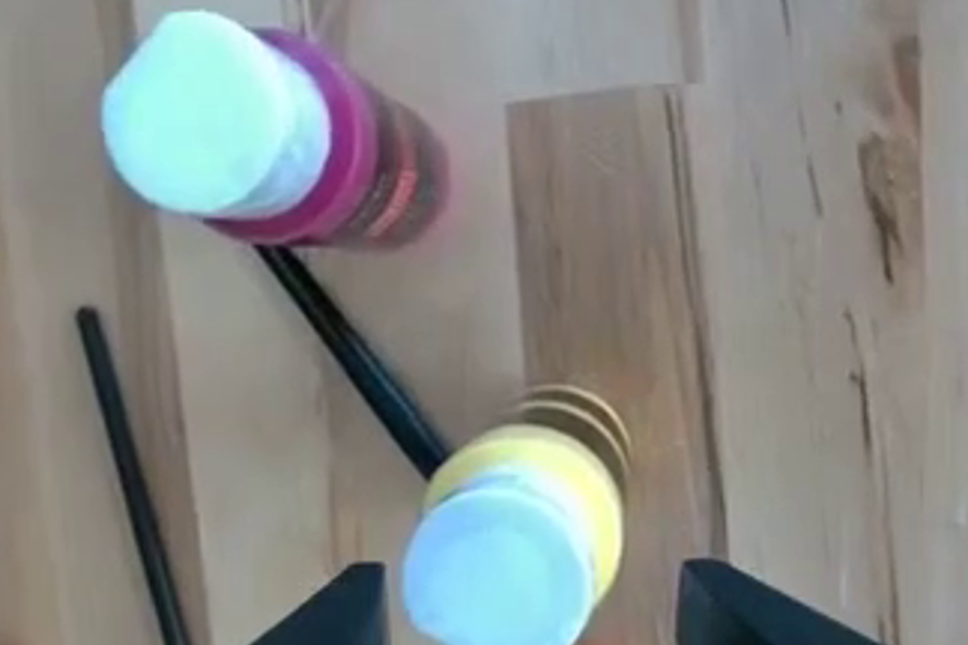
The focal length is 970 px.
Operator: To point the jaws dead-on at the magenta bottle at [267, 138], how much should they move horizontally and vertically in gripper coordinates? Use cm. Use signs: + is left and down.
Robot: (3.7, -4.7)
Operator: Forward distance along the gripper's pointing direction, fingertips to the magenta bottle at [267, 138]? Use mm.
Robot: 41
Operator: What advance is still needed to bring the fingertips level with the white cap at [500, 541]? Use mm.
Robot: 23
